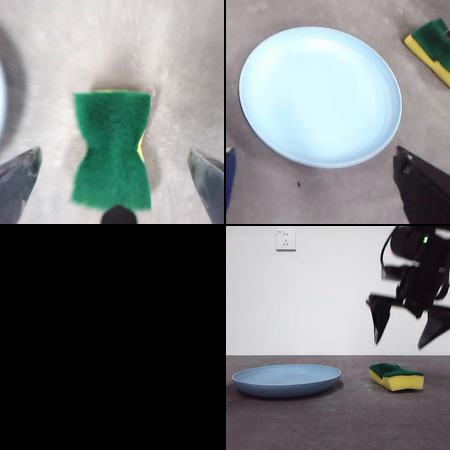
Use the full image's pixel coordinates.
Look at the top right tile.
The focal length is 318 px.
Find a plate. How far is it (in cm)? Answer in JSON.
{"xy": [320, 95], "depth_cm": 40.8}
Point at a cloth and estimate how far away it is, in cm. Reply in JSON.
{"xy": [446, 54], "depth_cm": 45.2}
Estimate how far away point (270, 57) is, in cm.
41.8
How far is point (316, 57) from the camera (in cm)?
44.1
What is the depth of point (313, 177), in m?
0.355
